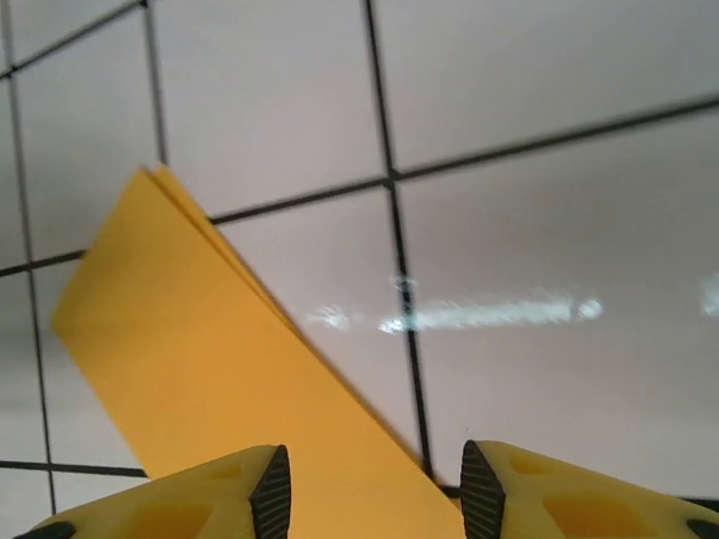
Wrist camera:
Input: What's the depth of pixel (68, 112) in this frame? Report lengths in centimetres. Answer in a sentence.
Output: Pixel (68, 112) is at a depth of 24.3 cm.
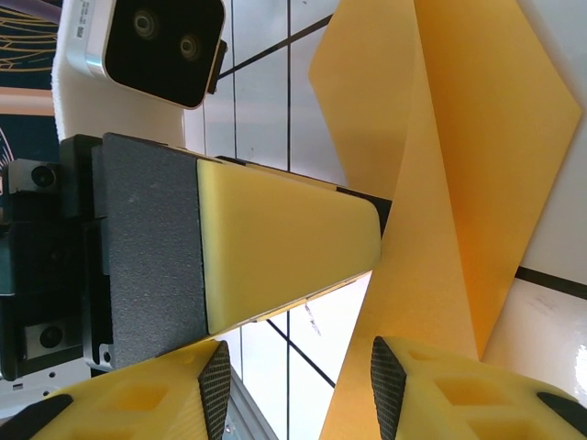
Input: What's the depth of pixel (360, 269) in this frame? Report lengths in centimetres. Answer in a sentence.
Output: Pixel (360, 269) is at a depth of 8.1 cm.
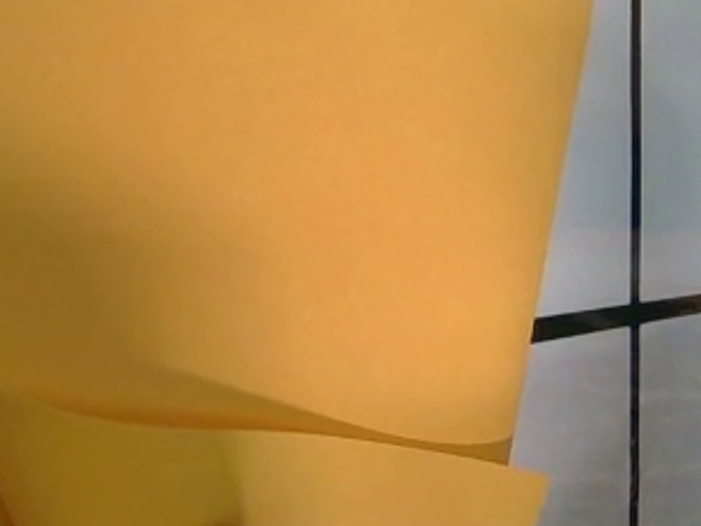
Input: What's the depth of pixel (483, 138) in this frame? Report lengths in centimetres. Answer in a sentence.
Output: Pixel (483, 138) is at a depth of 13.5 cm.
